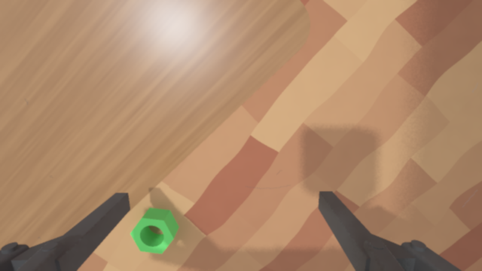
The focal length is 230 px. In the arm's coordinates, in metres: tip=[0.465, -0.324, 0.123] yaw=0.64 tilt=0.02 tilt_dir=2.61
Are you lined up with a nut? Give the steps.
Nut: at (151, 238)
Spot straight below the gripper: (227, 181)
Error right in the picture ≈ -0.054 m
Error up in the picture ≈ -0.041 m
Picture right, in the arm's axes = (cos(yaw), sin(yaw)) = (cos(0.64), sin(0.64)) = (0.802, 0.597)
Picture up, in the arm's axes = (-sin(yaw), cos(yaw)) = (-0.597, 0.802)
Move = error right × picture right + error up × picture up = -0.054 × (0.802, 0.597) + (-0.041) × (-0.597, 0.802) = (-0.019, -0.065) m
Goal = tip + move = (0.465, -0.324) + (-0.019, -0.065) = (0.446, -0.389) m
Length of the move = √((-0.019)² + (-0.065)²) = 0.068 m
Lined up (within 0.02 m)? 0.068 ≥ 0.02, so no
